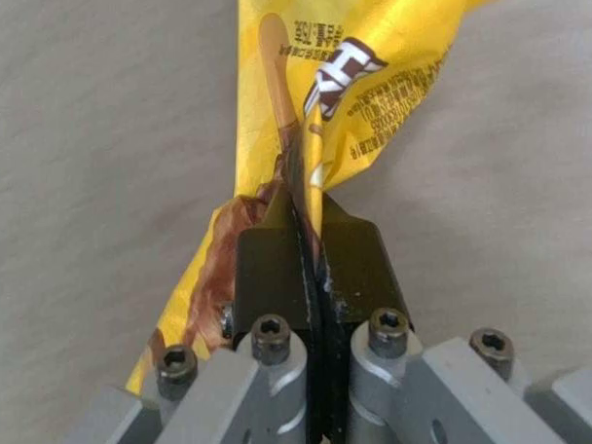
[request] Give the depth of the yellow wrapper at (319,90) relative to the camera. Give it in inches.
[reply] about 4.8 inches
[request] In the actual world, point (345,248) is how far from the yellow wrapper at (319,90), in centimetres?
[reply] about 3.1 centimetres
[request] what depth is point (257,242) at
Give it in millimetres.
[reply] about 121 millimetres
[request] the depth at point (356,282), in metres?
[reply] about 0.107 metres
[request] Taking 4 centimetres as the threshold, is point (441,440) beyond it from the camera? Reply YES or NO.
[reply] YES
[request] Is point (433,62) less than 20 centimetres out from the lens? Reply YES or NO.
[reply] YES
